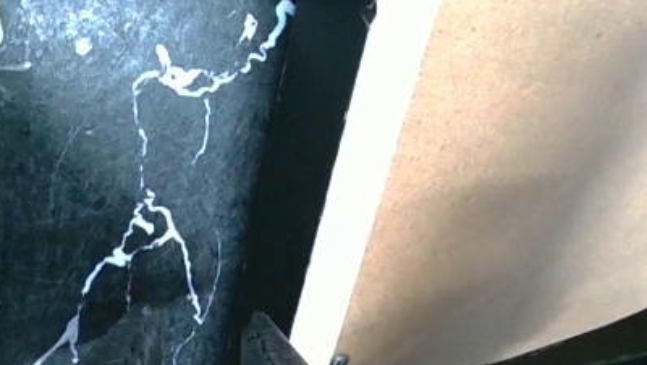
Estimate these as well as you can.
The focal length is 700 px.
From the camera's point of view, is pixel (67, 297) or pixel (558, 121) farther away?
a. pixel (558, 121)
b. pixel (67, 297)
a
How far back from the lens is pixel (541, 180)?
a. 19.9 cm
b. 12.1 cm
a
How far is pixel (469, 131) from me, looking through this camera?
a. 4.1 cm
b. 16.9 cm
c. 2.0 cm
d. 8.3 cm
b
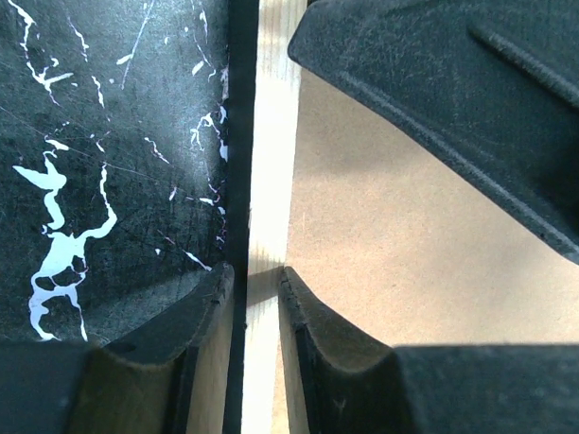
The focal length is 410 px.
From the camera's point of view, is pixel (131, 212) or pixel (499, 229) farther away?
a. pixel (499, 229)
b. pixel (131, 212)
a
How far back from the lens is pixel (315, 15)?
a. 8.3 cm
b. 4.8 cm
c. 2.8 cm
a
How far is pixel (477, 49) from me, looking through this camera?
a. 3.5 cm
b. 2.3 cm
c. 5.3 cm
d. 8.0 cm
d
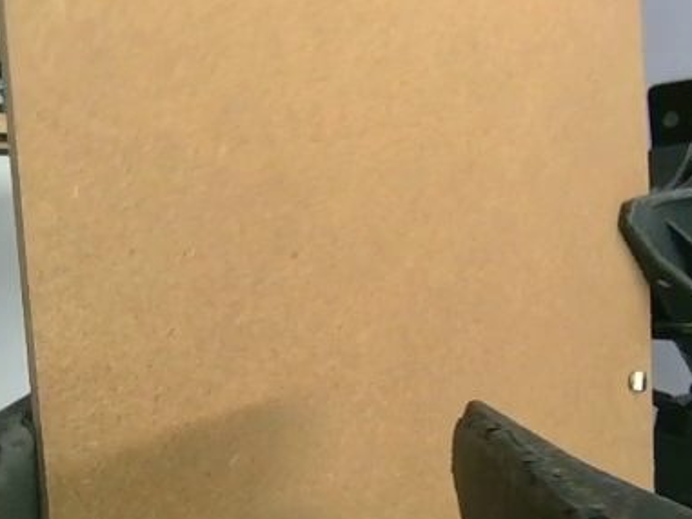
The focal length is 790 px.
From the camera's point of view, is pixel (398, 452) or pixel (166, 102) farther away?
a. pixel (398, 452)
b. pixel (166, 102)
a
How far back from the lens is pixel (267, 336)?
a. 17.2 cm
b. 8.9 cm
a
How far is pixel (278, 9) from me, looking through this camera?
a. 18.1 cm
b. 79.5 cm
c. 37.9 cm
a
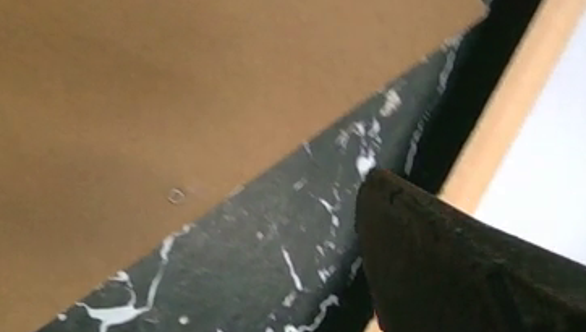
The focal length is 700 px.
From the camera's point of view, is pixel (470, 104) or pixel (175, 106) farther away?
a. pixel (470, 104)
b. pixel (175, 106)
a
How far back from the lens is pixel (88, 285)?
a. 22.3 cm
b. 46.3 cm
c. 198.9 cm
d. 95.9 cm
a
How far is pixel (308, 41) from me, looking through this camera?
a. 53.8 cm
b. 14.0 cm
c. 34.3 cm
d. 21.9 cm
d
